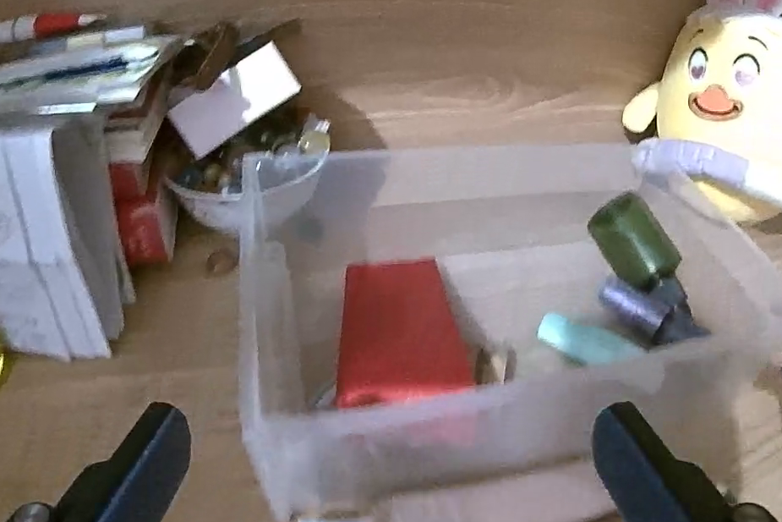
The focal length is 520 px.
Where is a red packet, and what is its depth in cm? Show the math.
Pixel: (403, 349)
Opposite edges: (341, 336), (457, 328)
Span in the image = sqrt((457 - 341)^2 + (336 - 328)^2) = 116 px
Physical span: about 5.4 cm
Depth = focal length * physical span / span in the image = 520 * 5.4 / 116 = 24.2 cm
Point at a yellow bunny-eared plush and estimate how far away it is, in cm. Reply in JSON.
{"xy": [741, 85], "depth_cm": 30.5}
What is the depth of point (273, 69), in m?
0.276
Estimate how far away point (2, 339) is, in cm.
23.6
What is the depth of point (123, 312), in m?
0.278
